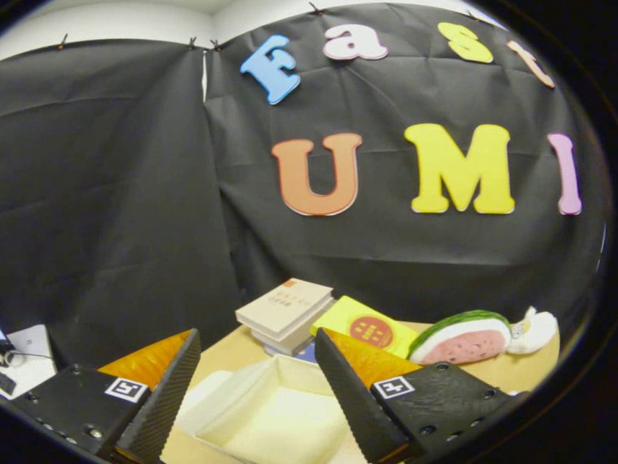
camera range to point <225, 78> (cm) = 86
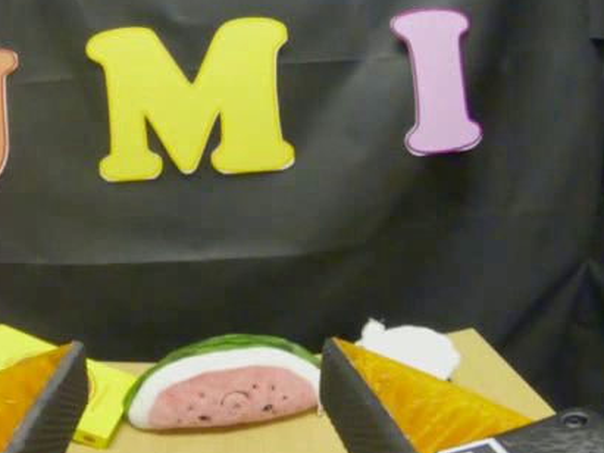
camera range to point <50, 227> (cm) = 81
